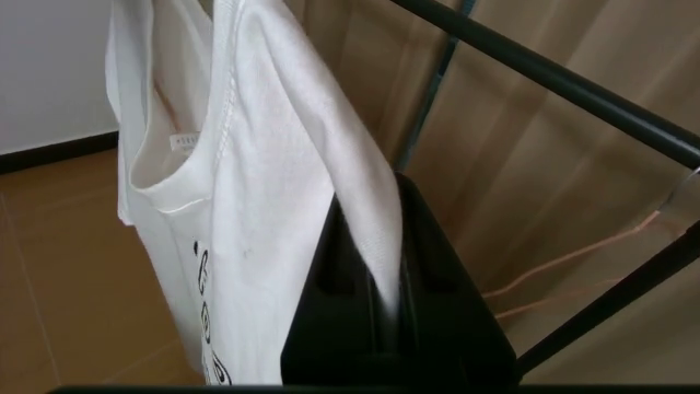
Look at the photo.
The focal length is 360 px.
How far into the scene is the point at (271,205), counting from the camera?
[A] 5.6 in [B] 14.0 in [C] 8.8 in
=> [A] 5.6 in
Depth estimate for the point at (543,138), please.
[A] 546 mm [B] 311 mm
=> [A] 546 mm
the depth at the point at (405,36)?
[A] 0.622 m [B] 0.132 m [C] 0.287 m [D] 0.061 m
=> [A] 0.622 m
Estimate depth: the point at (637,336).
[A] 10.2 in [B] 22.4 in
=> [B] 22.4 in
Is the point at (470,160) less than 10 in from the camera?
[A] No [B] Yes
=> [A] No
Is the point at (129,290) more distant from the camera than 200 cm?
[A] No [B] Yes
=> [A] No
